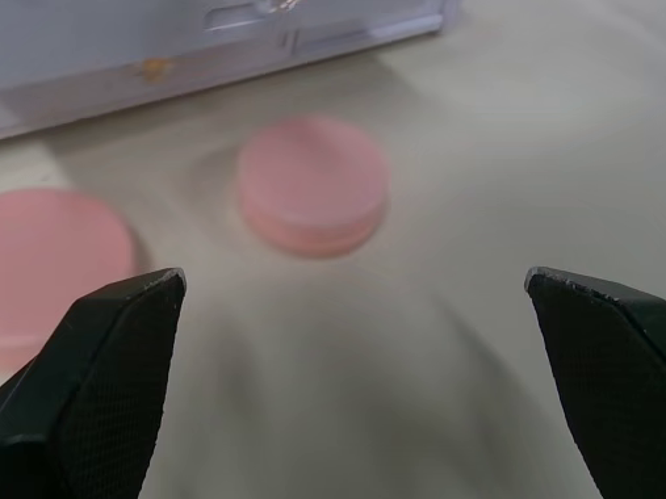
Input: What margin of depth does the point at [183, 40] have over the point at [11, 297], in inches? Return JSON.
Output: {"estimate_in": 2.5}
Input: I need to know which is nearer the camera, the point at [302, 325] or the point at [544, 330]. Return JSON.
Output: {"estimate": "point at [544, 330]"}
Input: Determine whether the point at [489, 349] is located at a distance greater than 15 inches from the camera. Return JSON.
Output: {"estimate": false}
Input: Report the point-to-point distance between the sponges at [311, 181] and the point at [104, 361]. Give it in inches. Return JSON.
Output: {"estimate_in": 4.9}
Input: Of the point at [461, 427] and the sponges at [311, 181], which one is farther from the camera? Return JSON.
Output: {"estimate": "sponges at [311, 181]"}
Input: please estimate depth for the point at [104, 361]
Give it in inches. Return JSON.
Output: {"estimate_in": 2.5}
Input: how far the point at [302, 325] from the point at [11, 297]
Give it in inches. Return JSON.
Output: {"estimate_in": 3.1}
